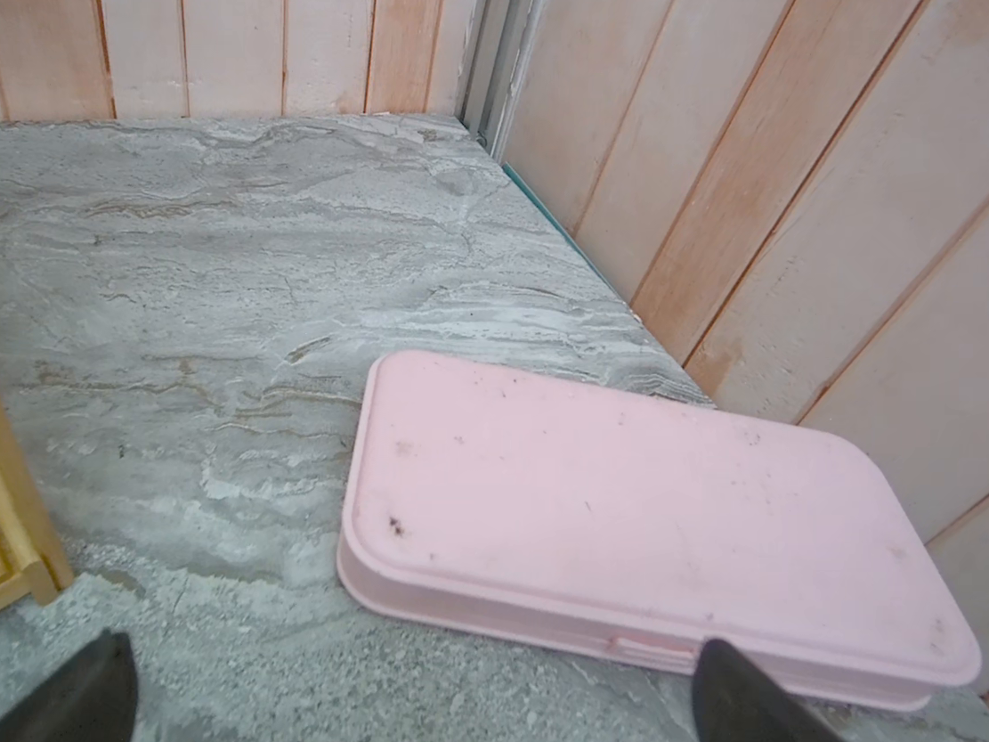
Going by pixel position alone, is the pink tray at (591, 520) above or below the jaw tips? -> above
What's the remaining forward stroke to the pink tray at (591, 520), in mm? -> 88mm
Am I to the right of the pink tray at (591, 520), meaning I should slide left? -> no
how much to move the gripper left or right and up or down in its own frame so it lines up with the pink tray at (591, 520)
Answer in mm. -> right 58mm / down 52mm
